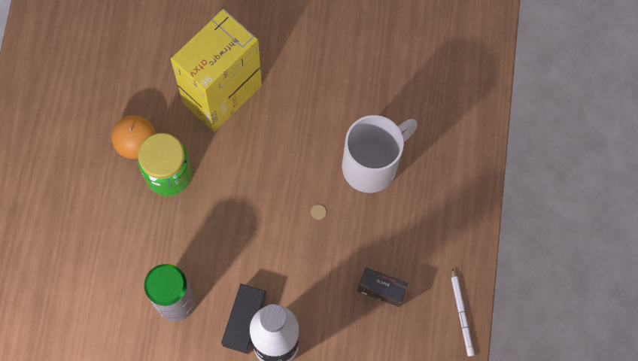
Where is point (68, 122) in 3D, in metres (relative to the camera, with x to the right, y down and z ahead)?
(-0.351, -0.081, 1.643)

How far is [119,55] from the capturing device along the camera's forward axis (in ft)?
5.485

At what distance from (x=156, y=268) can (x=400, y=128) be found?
0.370m

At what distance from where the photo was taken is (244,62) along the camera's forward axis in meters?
1.525

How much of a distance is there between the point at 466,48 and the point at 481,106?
9.0 cm

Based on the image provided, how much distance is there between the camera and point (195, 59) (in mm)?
1489

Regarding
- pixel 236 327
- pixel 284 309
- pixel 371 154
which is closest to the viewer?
pixel 284 309

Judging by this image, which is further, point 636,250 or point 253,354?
point 636,250

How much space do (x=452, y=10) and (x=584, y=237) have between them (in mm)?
748

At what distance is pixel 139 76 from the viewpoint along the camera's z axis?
166.4 cm

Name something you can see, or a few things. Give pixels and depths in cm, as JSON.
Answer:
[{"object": "jar", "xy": [164, 164], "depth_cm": 152.8}, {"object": "coin", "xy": [318, 212], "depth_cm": 161.3}]

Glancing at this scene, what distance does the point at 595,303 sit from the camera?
223.9 cm

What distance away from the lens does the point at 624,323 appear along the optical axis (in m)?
2.230

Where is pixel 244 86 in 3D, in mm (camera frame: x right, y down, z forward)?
(-102, -128, 1599)

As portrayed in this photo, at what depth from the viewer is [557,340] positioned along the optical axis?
2218 millimetres

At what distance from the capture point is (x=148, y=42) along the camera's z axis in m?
1.678

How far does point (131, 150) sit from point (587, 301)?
1043 millimetres

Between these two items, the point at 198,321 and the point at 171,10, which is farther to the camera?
the point at 171,10
